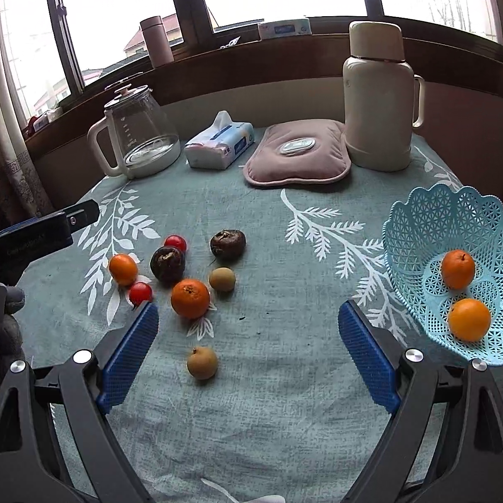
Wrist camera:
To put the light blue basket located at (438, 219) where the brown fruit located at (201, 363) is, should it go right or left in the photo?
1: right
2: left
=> 2
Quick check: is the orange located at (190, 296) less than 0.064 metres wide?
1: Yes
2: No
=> 1
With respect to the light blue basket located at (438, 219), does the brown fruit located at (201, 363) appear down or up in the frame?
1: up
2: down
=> 2
